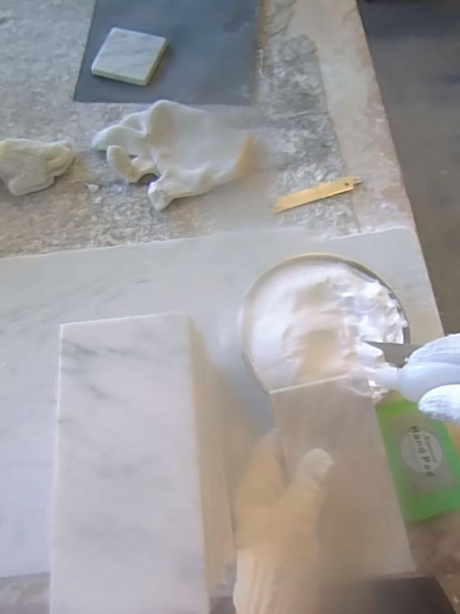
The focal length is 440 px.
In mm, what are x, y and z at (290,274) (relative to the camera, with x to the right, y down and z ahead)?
(56, -30, 410)

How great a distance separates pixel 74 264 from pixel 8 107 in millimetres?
250

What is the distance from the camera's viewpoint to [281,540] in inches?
12.08

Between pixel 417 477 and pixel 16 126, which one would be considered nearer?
pixel 417 477

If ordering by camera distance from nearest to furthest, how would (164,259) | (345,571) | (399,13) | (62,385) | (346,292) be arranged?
(62,385)
(345,571)
(346,292)
(164,259)
(399,13)

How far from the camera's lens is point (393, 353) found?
385 mm

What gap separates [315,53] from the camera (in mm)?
571

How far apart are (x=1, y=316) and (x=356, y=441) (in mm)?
366

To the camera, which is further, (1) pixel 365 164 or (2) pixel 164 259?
(1) pixel 365 164

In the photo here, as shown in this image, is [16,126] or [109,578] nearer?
[109,578]

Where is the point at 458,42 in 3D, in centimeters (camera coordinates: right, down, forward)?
(78.2, -90.6, 150.6)

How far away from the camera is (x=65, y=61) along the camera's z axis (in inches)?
22.58

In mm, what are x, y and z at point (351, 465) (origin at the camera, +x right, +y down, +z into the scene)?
(94, 122, 340)

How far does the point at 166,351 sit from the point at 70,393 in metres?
0.058

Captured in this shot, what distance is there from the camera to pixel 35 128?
0.542 metres

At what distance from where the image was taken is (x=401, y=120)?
1.285 meters

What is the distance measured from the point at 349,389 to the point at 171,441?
0.158m

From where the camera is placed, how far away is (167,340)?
0.839 feet

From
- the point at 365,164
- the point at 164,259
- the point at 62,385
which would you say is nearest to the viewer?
the point at 62,385

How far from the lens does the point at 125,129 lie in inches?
20.21

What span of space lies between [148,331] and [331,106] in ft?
1.398

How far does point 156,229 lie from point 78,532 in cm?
33.5

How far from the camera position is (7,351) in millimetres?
439
